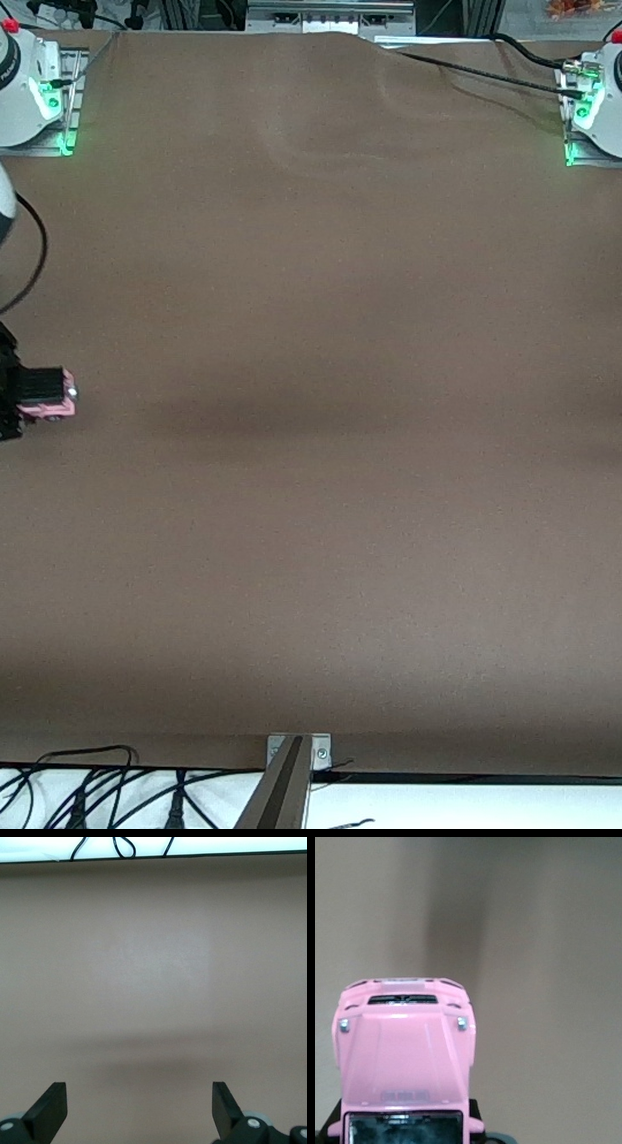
> Which object has the greater depth, point x=443, y=946 or the jeep at x=405, y=1055?
Options: the jeep at x=405, y=1055 | point x=443, y=946
point x=443, y=946
> Pick the farther one: point x=388, y=1072 or point x=506, y=1003.
Options: point x=506, y=1003 | point x=388, y=1072
point x=506, y=1003
> Give an estimate of the distance between point x=443, y=946 and the jeep at x=405, y=1055.
Options: 72.6 cm | 23.7 cm | 41.5 cm
23.7 cm
